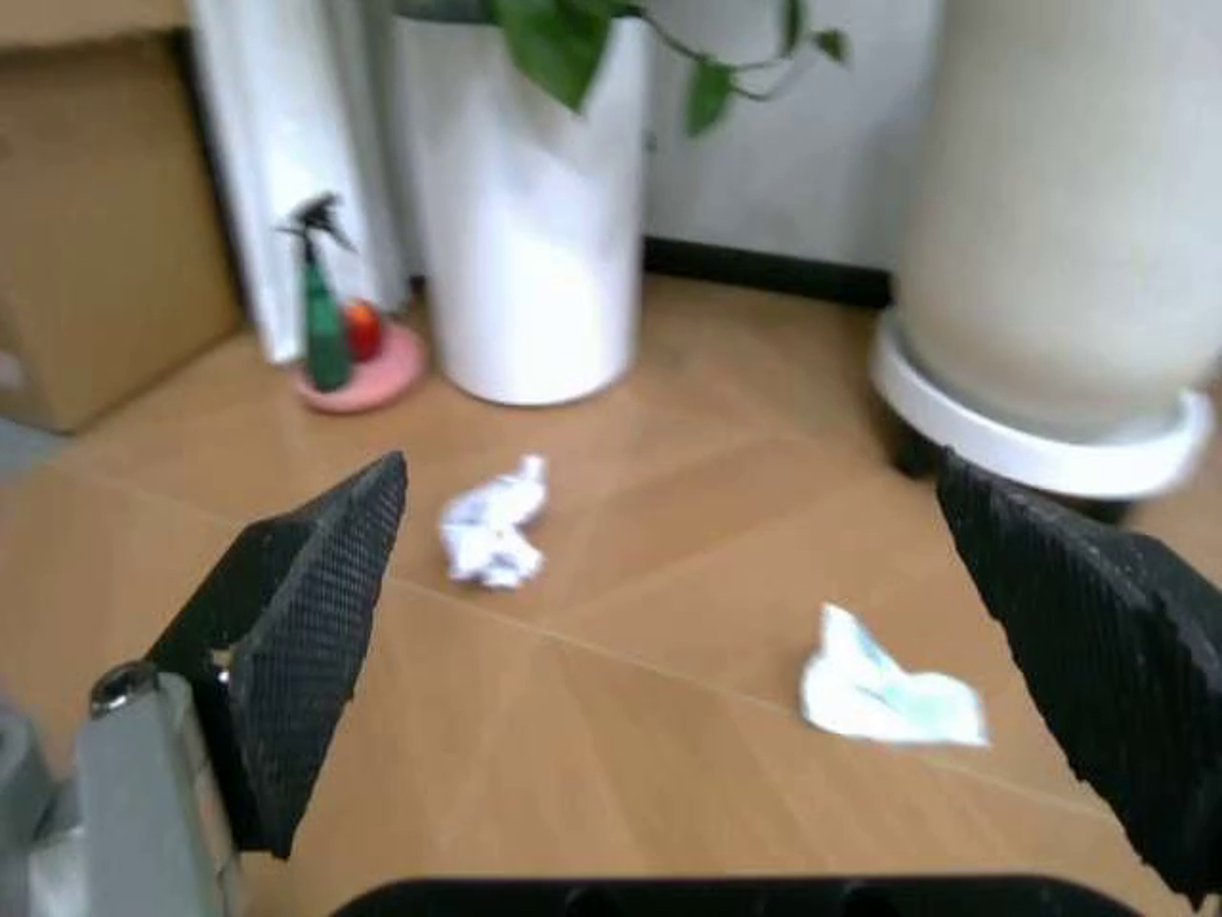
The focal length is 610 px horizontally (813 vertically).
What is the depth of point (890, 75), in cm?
108.1
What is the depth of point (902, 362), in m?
0.85
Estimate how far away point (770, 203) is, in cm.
123.4
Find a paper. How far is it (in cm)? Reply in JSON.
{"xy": [860, 696], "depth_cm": 57.9}
